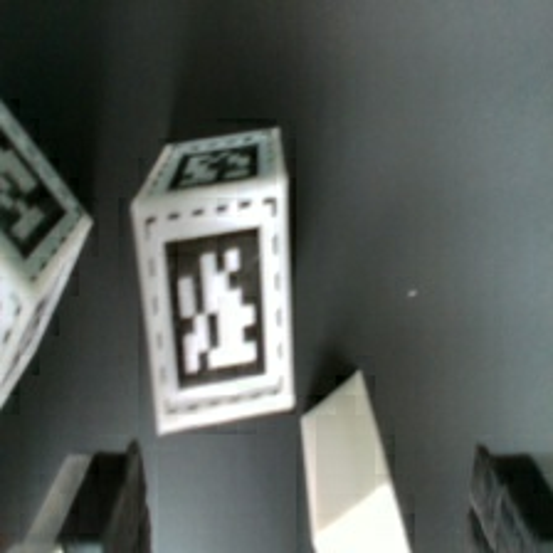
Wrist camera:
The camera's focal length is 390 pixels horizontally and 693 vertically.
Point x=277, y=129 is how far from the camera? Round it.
11 cm.
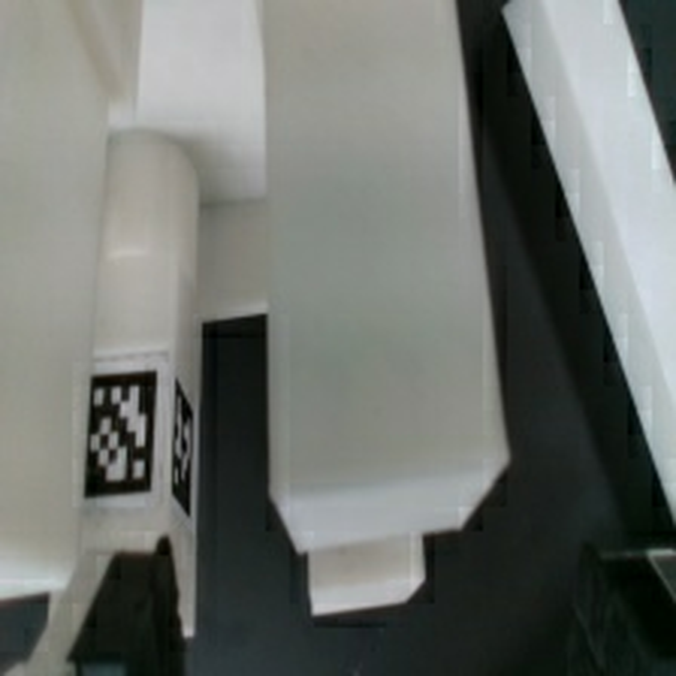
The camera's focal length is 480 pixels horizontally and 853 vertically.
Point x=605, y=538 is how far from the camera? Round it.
20 cm.
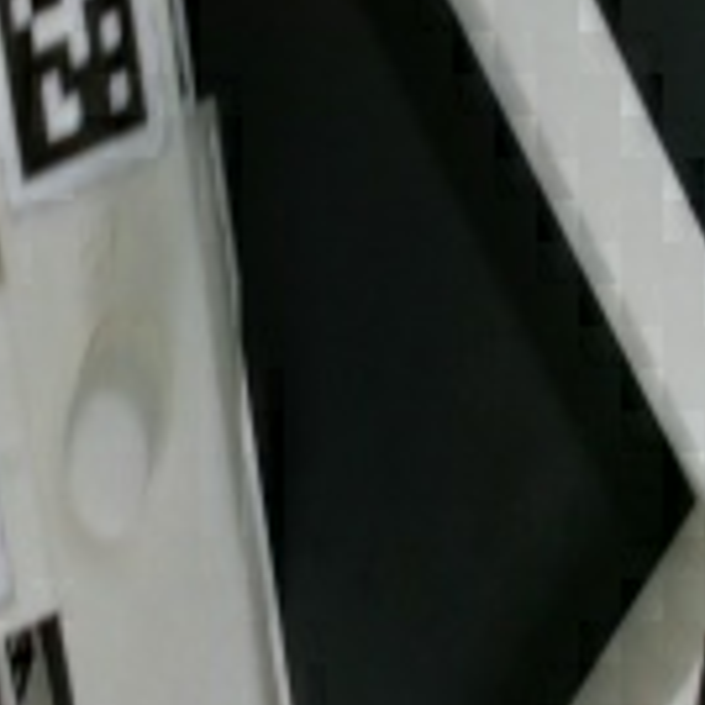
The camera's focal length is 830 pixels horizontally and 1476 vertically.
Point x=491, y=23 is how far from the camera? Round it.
21 cm.
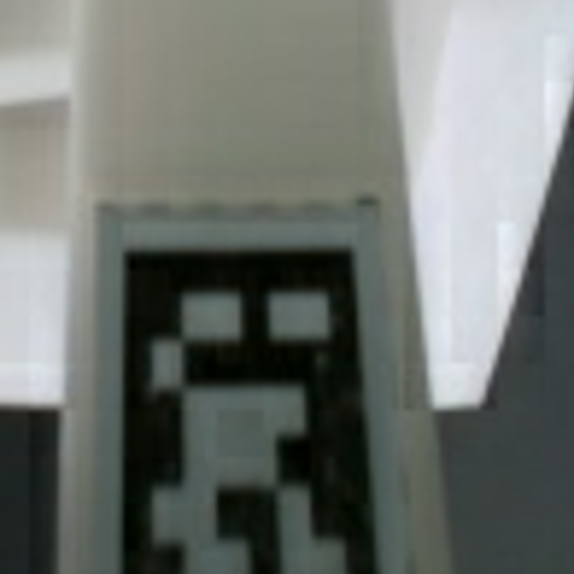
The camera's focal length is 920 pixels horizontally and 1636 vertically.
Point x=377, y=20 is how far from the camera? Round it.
8 cm.
